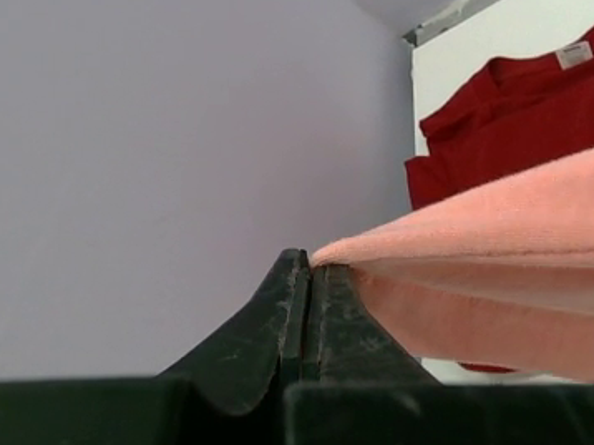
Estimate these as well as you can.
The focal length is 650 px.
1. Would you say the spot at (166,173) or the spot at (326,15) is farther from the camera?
spot at (326,15)
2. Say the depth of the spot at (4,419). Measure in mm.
35
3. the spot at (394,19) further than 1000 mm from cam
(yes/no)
no
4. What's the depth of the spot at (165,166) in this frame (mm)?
440
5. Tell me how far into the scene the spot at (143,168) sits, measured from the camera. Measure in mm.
429
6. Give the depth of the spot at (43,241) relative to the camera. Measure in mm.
371
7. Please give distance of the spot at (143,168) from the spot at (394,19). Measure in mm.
375
